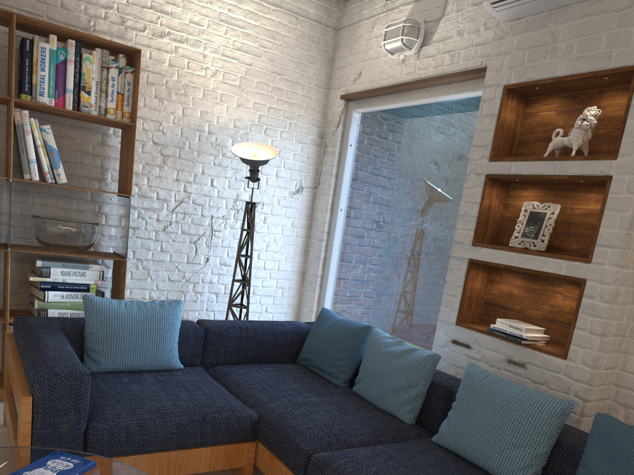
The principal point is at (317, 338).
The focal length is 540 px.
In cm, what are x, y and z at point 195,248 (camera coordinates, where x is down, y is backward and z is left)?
(-68, -411, 92)

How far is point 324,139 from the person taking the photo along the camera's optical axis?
4.41 m

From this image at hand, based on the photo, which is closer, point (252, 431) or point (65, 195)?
point (252, 431)

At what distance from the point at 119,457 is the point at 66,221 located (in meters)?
1.67

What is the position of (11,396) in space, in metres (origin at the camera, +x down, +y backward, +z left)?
(0.30, -2.79, 1.58)

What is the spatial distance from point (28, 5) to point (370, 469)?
3320 millimetres

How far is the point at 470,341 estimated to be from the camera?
2909 mm

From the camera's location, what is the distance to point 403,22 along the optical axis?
11.1ft

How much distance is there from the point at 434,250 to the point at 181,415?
6.44 feet

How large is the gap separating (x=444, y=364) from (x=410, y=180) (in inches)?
54.7

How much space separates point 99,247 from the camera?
3746 millimetres

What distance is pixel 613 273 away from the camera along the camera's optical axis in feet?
7.45

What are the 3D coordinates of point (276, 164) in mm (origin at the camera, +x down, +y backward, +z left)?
(-1381, -4283, 322)

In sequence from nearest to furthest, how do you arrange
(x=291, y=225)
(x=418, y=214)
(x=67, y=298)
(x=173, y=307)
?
(x=173, y=307), (x=67, y=298), (x=418, y=214), (x=291, y=225)

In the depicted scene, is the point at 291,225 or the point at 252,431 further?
the point at 291,225

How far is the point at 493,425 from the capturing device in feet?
7.34

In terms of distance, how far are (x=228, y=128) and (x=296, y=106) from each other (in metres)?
0.61

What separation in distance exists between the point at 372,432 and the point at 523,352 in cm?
84

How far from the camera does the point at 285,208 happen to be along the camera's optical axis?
14.5ft

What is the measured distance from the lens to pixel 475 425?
2306 millimetres

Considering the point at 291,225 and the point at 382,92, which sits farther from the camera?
the point at 291,225

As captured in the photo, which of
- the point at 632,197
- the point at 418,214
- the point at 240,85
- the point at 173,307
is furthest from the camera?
the point at 240,85

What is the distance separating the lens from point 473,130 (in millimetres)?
3248
